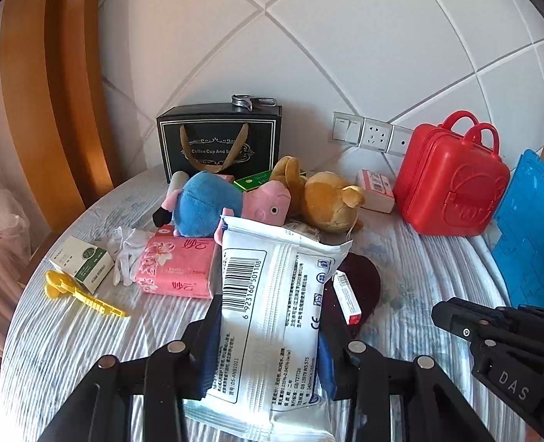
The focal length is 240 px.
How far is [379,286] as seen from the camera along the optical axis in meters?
0.336

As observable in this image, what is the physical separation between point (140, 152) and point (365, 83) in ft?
2.126

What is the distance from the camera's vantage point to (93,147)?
1.628 ft

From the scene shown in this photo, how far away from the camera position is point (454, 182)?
0.353m

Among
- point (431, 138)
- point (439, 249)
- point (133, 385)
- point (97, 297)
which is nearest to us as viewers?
point (133, 385)

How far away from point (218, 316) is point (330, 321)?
50 millimetres

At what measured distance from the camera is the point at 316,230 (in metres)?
0.414

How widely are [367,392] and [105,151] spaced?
72.8cm

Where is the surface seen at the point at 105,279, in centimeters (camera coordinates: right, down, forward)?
(-28.9, 9.6, 33.0)

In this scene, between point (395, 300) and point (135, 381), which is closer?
point (135, 381)

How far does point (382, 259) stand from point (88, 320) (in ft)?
1.711

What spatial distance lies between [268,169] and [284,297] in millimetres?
452

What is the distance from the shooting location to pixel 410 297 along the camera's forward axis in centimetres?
34.3

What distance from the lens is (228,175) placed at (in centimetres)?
50.3

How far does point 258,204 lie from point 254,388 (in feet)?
0.982

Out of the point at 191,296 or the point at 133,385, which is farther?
the point at 191,296

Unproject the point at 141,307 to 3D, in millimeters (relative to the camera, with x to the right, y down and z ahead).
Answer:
(-195, 127, 300)

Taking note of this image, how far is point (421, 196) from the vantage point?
0.409m

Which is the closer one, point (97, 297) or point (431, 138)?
point (97, 297)

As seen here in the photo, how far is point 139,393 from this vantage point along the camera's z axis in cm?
5.7

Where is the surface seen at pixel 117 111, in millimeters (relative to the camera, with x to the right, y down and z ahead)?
(-441, -330, 533)

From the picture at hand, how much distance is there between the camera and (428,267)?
0.396 meters

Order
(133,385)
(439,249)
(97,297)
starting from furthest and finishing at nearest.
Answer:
(439,249) → (97,297) → (133,385)
